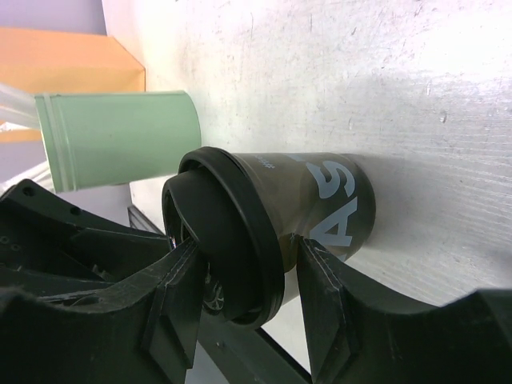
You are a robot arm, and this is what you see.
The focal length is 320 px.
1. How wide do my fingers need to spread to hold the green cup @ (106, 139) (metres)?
Around 0.095 m.
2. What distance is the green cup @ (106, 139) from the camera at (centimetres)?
Around 31.6 cm.
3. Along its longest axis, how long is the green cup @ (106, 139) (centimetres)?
Around 15.5 cm.
